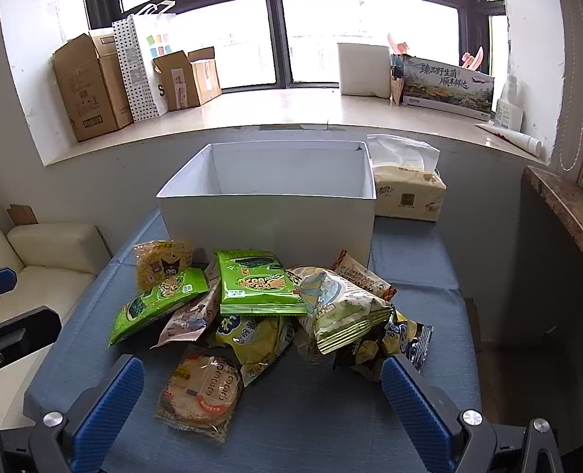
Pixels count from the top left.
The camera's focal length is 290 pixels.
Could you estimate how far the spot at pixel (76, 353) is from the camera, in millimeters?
The depth is 291mm.

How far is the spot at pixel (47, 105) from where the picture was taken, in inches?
It's about 25.7in away.

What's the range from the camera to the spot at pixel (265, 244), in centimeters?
That's 38.2cm.

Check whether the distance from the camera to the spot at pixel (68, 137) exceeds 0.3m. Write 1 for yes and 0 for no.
1

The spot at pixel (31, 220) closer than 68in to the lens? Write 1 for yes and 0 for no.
1

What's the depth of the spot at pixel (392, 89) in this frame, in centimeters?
I'd estimate 74.0cm.

